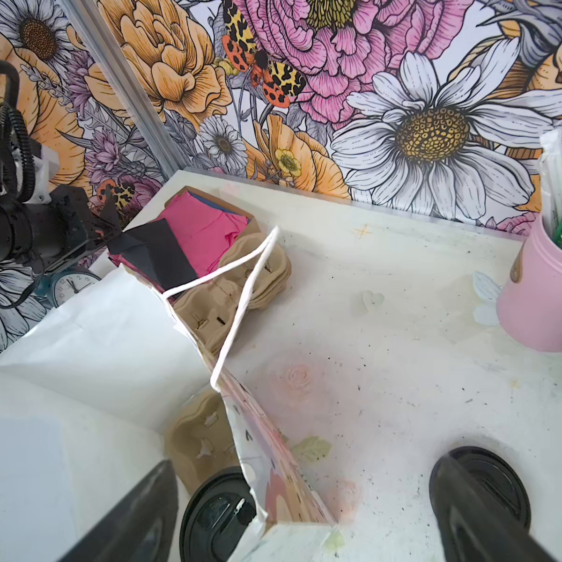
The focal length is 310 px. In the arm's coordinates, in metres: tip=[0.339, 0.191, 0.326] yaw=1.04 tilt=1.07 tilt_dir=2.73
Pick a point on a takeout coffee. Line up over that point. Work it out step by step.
Takeout coffee: pixel (217, 508)
Spot straight below the gripper: (363, 510)
Error right in the picture ≈ -0.107 m
Error up in the picture ≈ -0.001 m
Picture right, in the arm's axes = (cos(yaw), sin(yaw)) = (cos(1.04), sin(1.04)) = (0.506, 0.862)
Picture up, in the arm's axes = (-sin(yaw), cos(yaw)) = (-0.862, 0.506)
Move = error right × picture right + error up × picture up = -0.107 × (0.506, 0.862) + (-0.001) × (-0.862, 0.506) = (-0.053, -0.093) m
Goal = tip + move = (0.339, 0.191) + (-0.053, -0.093) = (0.286, 0.098) m
Length of the move = √((-0.053)² + (-0.093)²) = 0.107 m
Lined up to begin with (within 0.02 m)? 0.107 ≥ 0.02, so no
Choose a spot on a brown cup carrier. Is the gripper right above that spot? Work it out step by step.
Brown cup carrier: pixel (195, 438)
Spot straight below the gripper: (363, 510)
Error right in the picture ≈ -0.199 m
Error up in the picture ≈ 0.072 m
Picture right, in the arm's axes = (cos(yaw), sin(yaw)) = (cos(1.04), sin(1.04)) = (0.506, 0.862)
Picture up, in the arm's axes = (-sin(yaw), cos(yaw)) = (-0.862, 0.506)
Move = error right × picture right + error up × picture up = -0.199 × (0.506, 0.862) + 0.072 × (-0.862, 0.506) = (-0.163, -0.135) m
Goal = tip + move = (0.339, 0.191) + (-0.163, -0.135) = (0.176, 0.056) m
Length of the move = √((-0.163)² + (-0.135)²) = 0.212 m
Lined up (within 0.02 m)? 0.212 ≥ 0.02, so no
